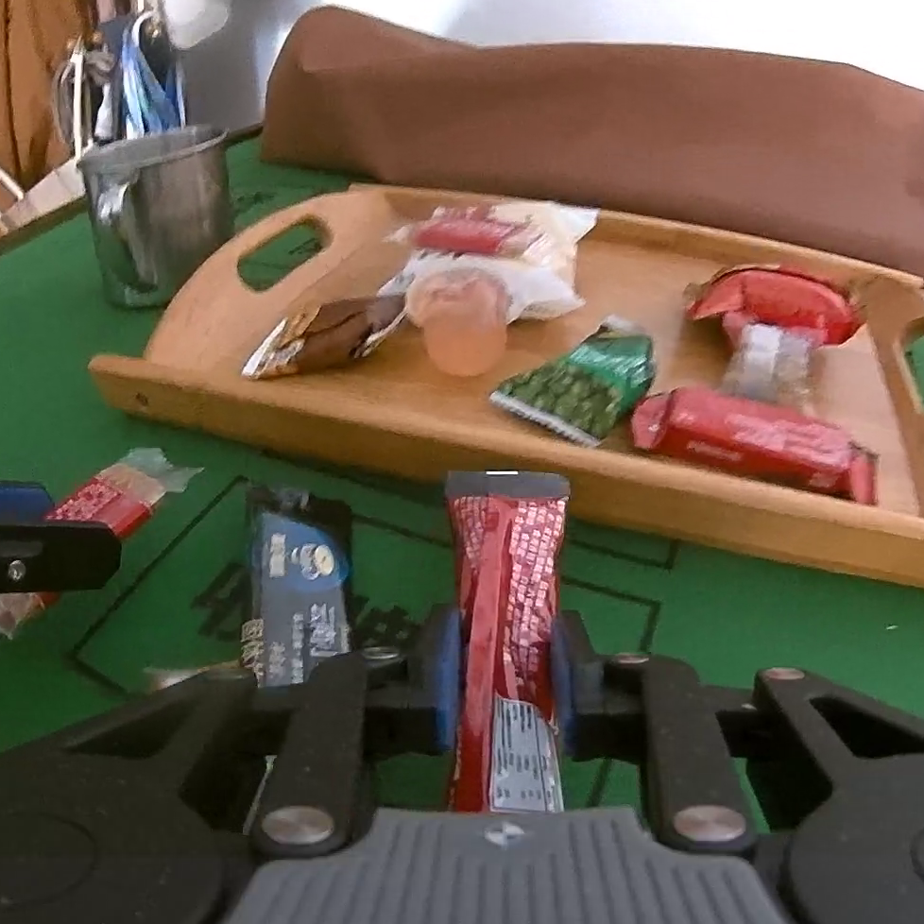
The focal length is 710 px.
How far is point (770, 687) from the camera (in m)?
0.086
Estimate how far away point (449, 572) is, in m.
0.218
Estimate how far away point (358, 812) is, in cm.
6.1
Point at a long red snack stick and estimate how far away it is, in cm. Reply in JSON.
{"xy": [506, 598], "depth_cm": 13.6}
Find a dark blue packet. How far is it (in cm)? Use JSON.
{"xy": [299, 579], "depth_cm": 19.4}
